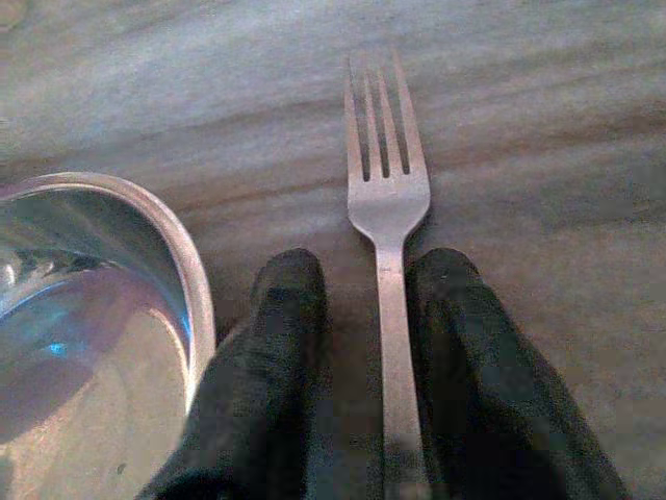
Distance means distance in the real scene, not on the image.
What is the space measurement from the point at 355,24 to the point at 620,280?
125mm

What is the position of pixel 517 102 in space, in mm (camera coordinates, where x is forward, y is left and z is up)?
(118, -53, 40)

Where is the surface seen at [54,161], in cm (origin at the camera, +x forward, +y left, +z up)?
(16.8, 11.1, 3.3)

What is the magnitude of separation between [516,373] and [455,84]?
0.311 ft

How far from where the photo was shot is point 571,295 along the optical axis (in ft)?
0.286

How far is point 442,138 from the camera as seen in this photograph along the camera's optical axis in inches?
4.65

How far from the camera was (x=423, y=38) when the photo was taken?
142mm

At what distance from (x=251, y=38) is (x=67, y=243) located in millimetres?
108

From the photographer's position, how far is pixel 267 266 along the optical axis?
10.6cm

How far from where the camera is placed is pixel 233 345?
6.5 centimetres

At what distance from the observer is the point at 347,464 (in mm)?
76

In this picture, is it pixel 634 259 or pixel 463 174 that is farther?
pixel 463 174

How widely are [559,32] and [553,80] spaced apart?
0.80 inches

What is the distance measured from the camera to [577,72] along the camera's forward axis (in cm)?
11.7

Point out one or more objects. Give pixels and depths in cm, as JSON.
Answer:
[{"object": "fork", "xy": [387, 199], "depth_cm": 11.0}]

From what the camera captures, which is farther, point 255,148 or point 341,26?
point 341,26

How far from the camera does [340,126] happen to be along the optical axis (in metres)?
0.131

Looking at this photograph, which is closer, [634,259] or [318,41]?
[634,259]
